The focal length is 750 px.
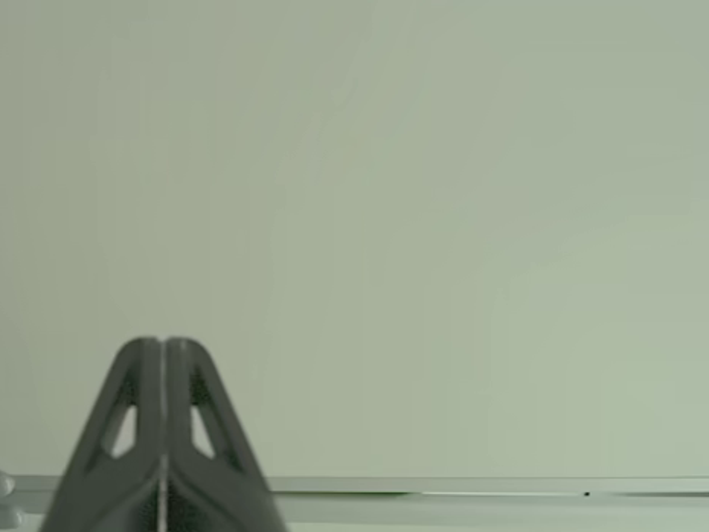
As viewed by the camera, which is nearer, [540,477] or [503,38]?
[503,38]

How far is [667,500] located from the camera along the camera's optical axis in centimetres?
87.0

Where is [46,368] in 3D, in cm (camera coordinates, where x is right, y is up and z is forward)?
(-32.1, -10.4, 74.1)

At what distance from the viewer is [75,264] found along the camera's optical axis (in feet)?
2.26

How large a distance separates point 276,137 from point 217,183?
6.5cm

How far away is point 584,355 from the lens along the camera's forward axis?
0.80 m

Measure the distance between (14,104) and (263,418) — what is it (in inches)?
16.11

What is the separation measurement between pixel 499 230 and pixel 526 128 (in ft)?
0.30

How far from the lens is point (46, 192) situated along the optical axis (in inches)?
25.71

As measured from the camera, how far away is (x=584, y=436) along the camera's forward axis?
854 millimetres

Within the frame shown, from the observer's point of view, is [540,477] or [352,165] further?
[540,477]

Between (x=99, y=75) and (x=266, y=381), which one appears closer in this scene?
(x=99, y=75)

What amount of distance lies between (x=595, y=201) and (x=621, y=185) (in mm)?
23

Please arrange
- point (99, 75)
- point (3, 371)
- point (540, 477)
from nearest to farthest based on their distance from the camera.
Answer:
1. point (99, 75)
2. point (3, 371)
3. point (540, 477)

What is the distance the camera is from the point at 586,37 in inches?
25.93

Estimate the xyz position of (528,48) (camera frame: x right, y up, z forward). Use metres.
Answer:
(0.129, 0.167, 0.657)

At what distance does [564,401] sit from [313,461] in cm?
26.4

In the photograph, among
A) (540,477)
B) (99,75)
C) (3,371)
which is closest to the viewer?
(99,75)

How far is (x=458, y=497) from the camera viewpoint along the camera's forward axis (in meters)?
0.86

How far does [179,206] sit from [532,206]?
309mm

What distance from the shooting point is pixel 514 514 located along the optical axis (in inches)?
32.97

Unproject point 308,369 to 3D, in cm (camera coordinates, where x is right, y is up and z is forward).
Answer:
(-4.3, -10.6, 77.7)

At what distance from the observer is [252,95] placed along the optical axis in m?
0.64
